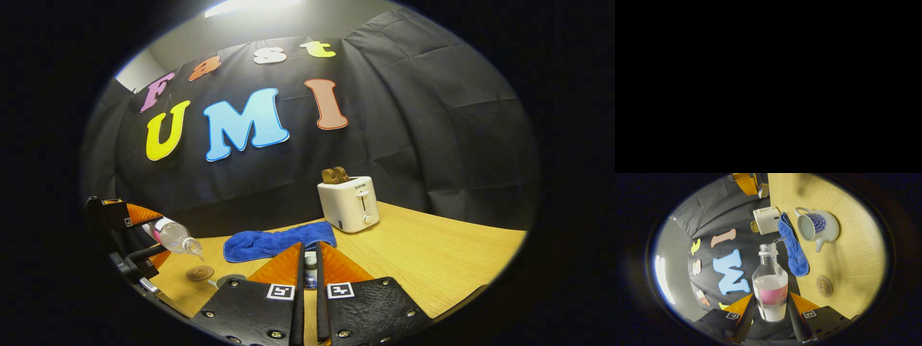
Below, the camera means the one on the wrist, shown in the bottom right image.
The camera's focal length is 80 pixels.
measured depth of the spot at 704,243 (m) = 0.593
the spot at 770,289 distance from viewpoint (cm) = 8.9
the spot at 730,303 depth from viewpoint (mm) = 494
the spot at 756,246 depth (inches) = 20.9
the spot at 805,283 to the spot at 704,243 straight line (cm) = 98.4
